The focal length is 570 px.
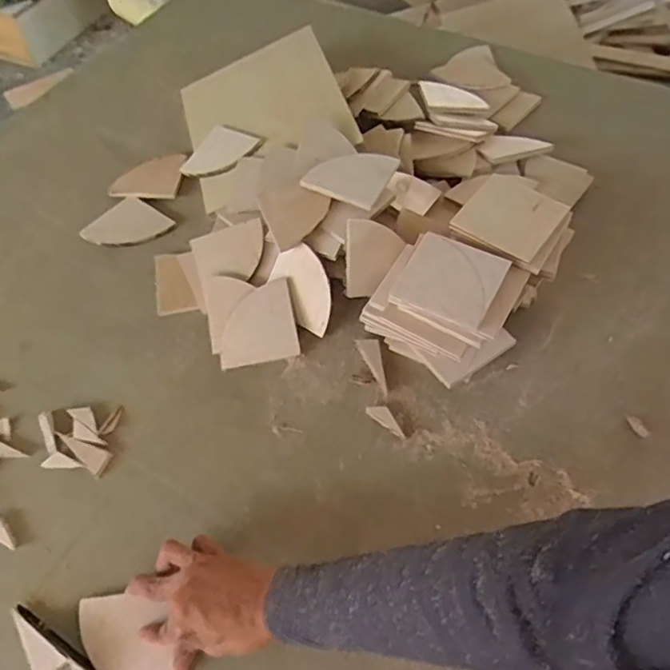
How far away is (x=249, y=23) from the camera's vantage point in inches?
44.34

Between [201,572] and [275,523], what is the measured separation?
107 mm

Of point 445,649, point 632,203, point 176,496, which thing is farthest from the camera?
point 632,203

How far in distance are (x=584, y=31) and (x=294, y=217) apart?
129.3 centimetres

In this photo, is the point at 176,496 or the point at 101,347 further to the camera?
the point at 101,347

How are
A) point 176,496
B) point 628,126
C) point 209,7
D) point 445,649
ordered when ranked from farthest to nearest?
1. point 209,7
2. point 628,126
3. point 176,496
4. point 445,649

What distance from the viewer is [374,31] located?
101.5 cm

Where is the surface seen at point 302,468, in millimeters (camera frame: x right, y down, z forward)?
(-36, 147, 634)

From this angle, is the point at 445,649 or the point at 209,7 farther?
the point at 209,7

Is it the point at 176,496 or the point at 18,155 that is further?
the point at 18,155

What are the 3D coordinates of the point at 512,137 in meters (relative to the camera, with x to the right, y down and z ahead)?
(0.273, -0.304, 0.885)

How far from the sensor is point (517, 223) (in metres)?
0.655

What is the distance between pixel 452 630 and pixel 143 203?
2.359 ft

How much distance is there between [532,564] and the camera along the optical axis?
33.8 cm

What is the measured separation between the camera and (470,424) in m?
0.656

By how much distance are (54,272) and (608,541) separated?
2.415 ft

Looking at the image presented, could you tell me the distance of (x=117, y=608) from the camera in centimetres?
54.7

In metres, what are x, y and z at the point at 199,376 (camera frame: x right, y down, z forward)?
(-0.166, 0.051, 0.702)

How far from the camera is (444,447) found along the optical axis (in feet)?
2.111

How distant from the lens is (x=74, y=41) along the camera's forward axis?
7.613 ft

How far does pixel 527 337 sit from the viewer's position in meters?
0.714

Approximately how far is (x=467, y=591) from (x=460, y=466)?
270mm

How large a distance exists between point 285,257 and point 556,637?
0.509 metres
